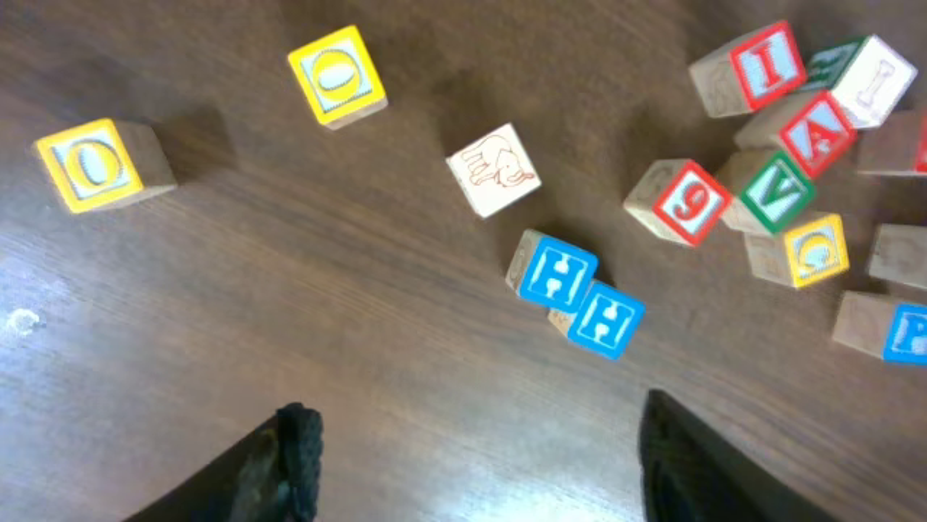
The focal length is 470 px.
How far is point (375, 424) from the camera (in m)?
0.253
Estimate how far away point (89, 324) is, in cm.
22.7
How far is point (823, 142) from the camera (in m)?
0.220
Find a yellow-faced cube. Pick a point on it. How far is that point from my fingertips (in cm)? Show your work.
Where the fingertips would meet: at (459, 428), depth ≈ 9.5 cm
Yellow-faced cube: at (333, 64), depth ≈ 19.0 cm
Ahead = object depth − fingertip depth = 19.0 − 9.5 = 9.5 cm
Right of the fingertips ≈ -5.2 cm
Down from the fingertips ≈ -11.4 cm
Straight-line distance = √(ahead² + right² + down²) = √(9.5² + (-5.2)² + (-11.4)²) = 15.7 cm
